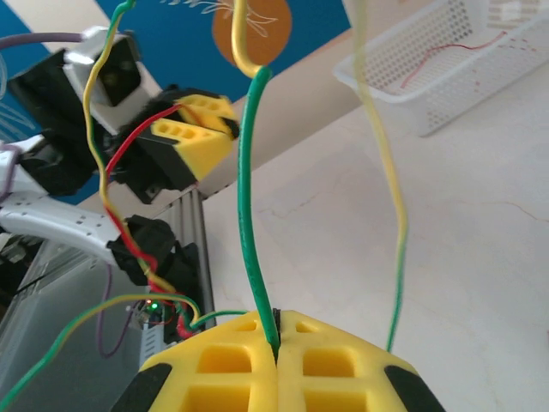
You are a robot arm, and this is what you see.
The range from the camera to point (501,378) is 28.7 centimetres.
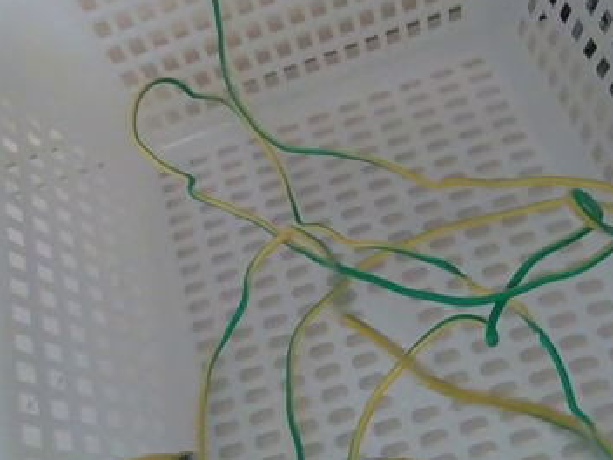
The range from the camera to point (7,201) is 24.3 centimetres.
